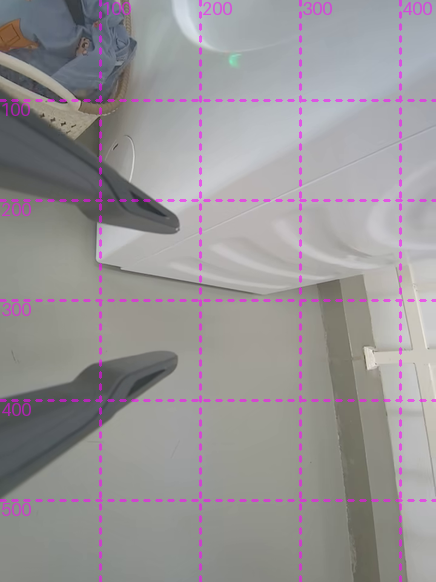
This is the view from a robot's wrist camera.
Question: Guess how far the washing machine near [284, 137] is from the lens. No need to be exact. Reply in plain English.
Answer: Roughly 20 centimetres from the viewpoint.

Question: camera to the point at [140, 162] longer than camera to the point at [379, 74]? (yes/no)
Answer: Yes

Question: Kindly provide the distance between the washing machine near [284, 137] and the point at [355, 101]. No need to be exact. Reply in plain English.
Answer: Approximately 5 centimetres.

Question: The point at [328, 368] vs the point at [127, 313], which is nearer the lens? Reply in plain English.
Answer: Should be the point at [127, 313].

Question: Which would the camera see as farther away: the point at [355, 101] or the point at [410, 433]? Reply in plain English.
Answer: I think the point at [410, 433].

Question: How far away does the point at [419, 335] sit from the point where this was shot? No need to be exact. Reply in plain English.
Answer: Roughly 84 centimetres.

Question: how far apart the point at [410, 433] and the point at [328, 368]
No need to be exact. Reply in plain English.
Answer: ~35 centimetres

